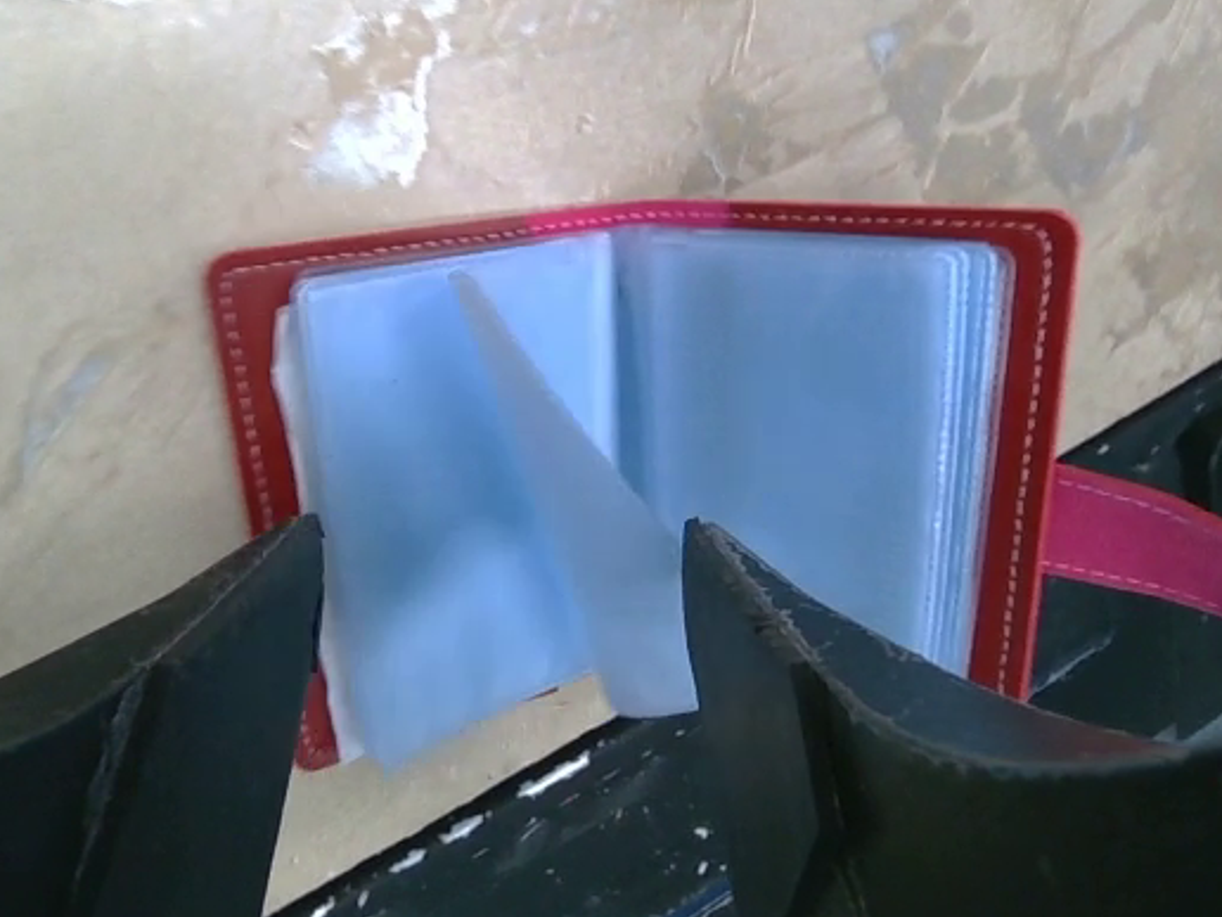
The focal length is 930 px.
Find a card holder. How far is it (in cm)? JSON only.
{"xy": [505, 415], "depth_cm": 17.3}
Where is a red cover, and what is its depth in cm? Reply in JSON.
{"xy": [247, 283], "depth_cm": 15.7}
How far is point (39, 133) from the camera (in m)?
0.141
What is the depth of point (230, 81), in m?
0.149
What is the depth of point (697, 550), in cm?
13.6
